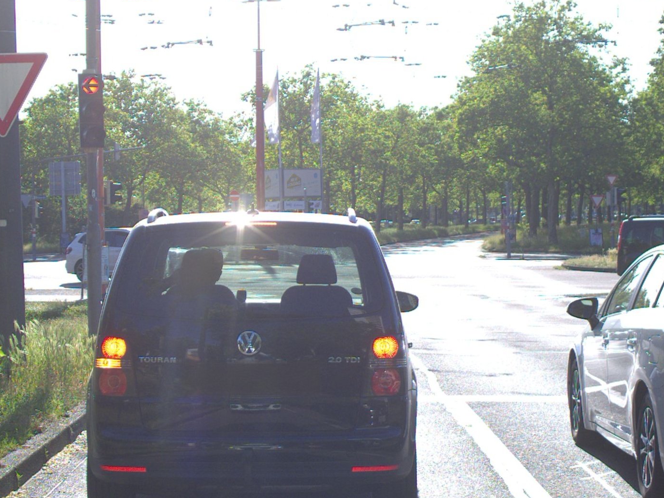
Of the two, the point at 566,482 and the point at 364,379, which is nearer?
the point at 364,379

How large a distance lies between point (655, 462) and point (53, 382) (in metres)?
5.80

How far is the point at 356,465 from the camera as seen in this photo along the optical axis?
791 cm

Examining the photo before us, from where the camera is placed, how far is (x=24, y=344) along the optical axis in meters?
13.8

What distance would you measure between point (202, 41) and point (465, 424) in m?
20.7

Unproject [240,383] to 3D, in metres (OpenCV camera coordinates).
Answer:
(-0.45, 0.66, 8.06)

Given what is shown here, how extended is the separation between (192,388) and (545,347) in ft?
47.5

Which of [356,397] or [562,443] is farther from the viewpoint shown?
[562,443]

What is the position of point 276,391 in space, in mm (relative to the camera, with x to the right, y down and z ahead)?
(-271, 693, 7991)

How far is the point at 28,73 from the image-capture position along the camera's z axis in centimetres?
1446

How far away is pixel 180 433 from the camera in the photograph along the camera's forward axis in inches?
316

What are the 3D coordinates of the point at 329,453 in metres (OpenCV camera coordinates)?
(-0.01, 0.98, 7.91)

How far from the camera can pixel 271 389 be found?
8.05 metres

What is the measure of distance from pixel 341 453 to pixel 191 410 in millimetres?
758

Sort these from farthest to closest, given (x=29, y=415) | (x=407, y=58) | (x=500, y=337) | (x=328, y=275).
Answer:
(x=407, y=58)
(x=500, y=337)
(x=29, y=415)
(x=328, y=275)

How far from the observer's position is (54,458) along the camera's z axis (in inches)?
412

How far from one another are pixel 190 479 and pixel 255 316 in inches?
84.9

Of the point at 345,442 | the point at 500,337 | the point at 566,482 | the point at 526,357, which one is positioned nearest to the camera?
the point at 345,442

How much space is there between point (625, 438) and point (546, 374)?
7.59 metres

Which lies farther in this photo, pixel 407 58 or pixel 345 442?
pixel 407 58

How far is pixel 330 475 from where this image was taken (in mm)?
7962

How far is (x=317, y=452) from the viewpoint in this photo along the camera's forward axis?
25.8 ft

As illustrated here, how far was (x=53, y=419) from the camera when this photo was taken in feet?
39.1
